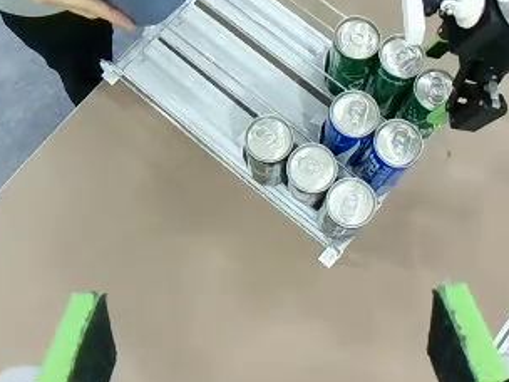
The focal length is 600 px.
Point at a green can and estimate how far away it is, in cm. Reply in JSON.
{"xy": [357, 39], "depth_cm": 64.1}
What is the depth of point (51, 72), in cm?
174.5
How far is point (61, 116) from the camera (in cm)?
170.4
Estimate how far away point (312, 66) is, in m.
0.78
